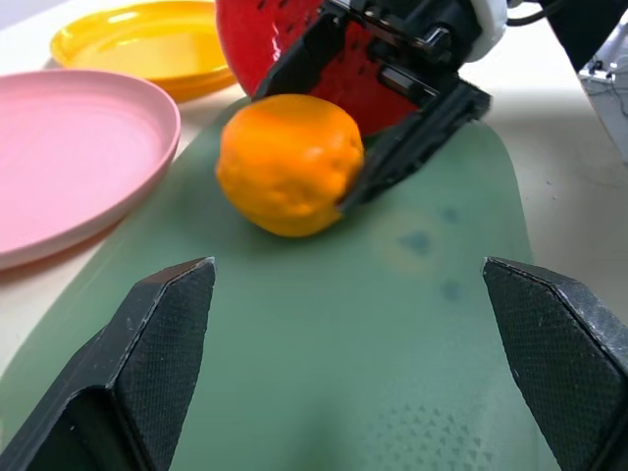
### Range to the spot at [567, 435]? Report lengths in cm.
Estimated at 7.0 centimeters.

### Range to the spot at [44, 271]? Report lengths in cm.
Estimated at 19.3 centimeters.

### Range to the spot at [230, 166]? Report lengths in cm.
Estimated at 17.6 centimeters.

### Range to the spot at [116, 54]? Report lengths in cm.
Estimated at 37.5 centimeters.

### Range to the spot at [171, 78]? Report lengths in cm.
Estimated at 30.2 centimeters.

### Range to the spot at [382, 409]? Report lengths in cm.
Estimated at 14.5 centimeters.

